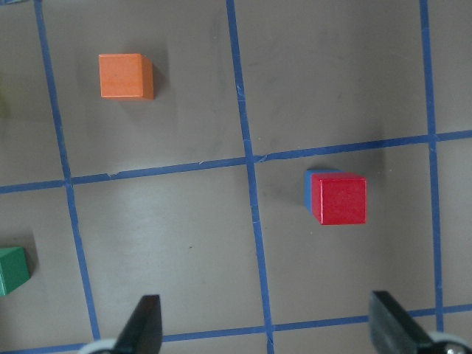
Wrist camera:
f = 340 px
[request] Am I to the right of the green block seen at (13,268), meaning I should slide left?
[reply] yes
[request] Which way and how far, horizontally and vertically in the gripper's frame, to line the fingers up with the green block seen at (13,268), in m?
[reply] 0.308 metres to the left; 0.095 metres down
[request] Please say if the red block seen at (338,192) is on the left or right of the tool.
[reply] right
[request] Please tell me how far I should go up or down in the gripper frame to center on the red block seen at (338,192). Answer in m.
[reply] 0.021 metres up
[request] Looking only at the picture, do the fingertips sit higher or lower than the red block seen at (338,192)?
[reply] lower
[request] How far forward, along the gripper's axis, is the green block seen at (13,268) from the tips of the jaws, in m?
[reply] 0.280 metres
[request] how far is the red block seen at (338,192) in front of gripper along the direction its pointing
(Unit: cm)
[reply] 19.7 centimetres
